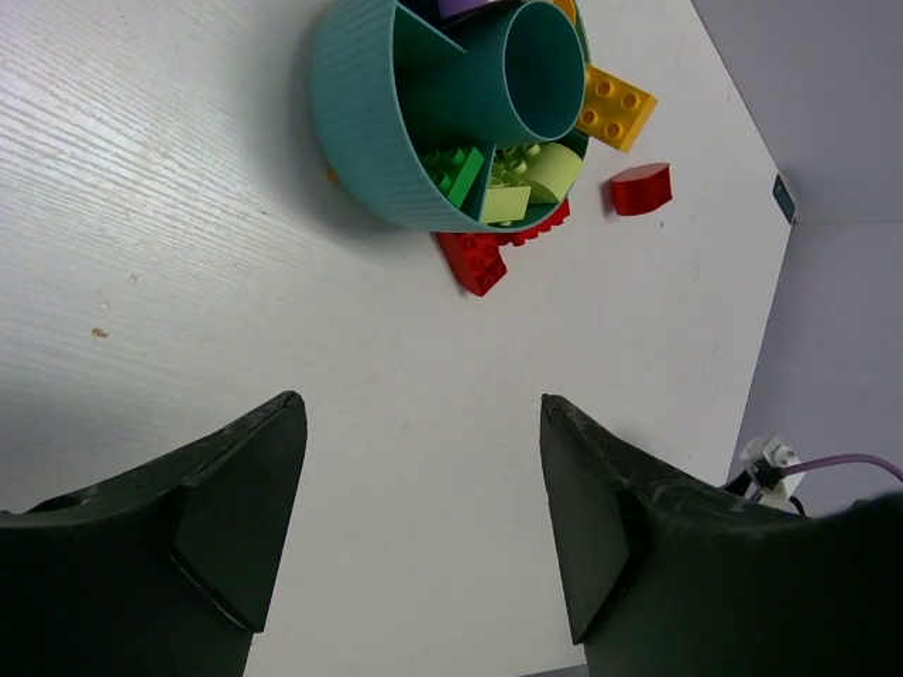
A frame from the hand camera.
<question>If this photo were printed on clear film and viewed from the back, would the round teal cup be on the left or right of the yellow lego at pixel (617, 107)? Answer in JSON.</question>
<answer>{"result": "right"}</answer>
<question>If a scanner bar swept this photo starting at its right side, which would it pass over sooner, the yellow lego at pixel (617, 107) or the round teal cup? Answer in JSON.</question>
<answer>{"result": "the yellow lego"}</answer>
